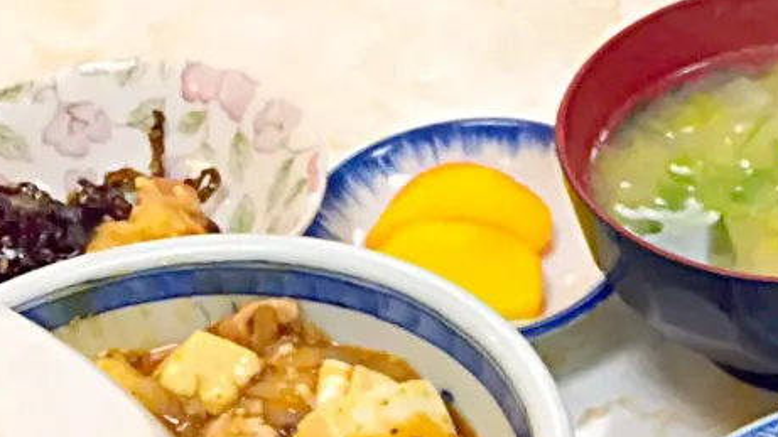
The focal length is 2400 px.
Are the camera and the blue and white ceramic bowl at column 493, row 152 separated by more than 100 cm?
No
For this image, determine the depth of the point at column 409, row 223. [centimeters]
58.8
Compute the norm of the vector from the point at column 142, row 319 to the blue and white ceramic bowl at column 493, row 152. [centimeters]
12.6
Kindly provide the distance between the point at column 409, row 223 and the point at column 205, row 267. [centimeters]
8.1
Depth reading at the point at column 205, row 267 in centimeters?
51.7
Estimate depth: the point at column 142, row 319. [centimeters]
52.2
